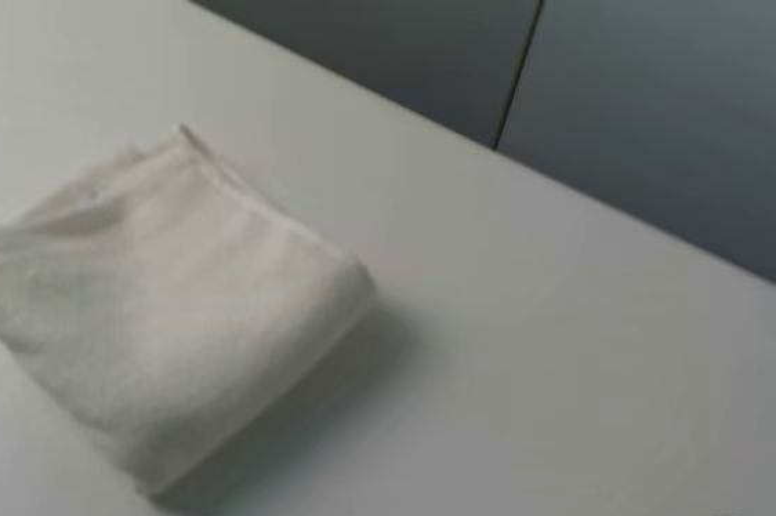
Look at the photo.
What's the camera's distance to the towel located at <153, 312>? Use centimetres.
43
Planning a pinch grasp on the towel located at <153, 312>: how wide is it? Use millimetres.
161
